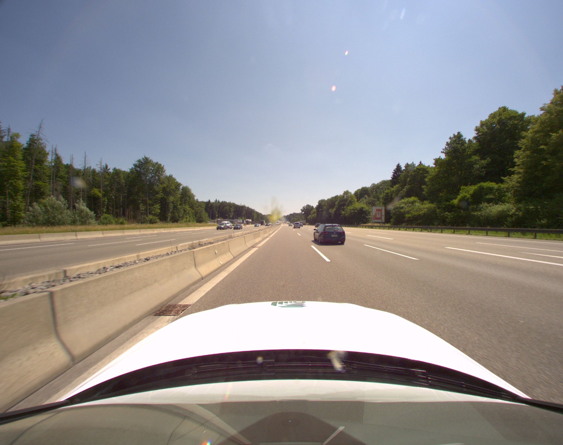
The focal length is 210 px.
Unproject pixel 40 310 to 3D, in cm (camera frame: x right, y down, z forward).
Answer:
(-255, 91, 220)

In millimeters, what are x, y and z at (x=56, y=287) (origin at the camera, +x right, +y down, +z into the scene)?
(-2798, 803, 2576)

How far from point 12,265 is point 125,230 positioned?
26.4 metres

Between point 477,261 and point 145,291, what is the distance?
10327 mm

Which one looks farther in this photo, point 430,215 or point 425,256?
point 430,215

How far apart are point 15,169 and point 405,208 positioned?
251ft

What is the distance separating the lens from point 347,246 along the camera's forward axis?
13.3 meters

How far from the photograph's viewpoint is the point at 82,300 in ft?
8.65

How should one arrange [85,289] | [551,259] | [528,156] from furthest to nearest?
[528,156]
[551,259]
[85,289]

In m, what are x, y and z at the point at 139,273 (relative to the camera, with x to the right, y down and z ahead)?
(-2.55, 0.90, 3.67)

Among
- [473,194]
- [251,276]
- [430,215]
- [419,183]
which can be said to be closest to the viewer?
[251,276]

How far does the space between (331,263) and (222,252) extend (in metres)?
4.24

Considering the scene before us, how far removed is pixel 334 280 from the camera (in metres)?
5.63

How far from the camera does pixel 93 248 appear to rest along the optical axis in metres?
14.8

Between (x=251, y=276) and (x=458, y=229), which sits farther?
(x=458, y=229)

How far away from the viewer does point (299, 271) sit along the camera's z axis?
6660 millimetres

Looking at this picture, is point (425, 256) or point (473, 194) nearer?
point (425, 256)

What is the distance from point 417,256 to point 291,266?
5691 mm

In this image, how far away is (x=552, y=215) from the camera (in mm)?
19613

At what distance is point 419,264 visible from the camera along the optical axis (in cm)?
742

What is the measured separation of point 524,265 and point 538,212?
71.9 ft

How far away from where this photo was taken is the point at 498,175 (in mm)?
37537

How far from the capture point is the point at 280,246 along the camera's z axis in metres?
14.4
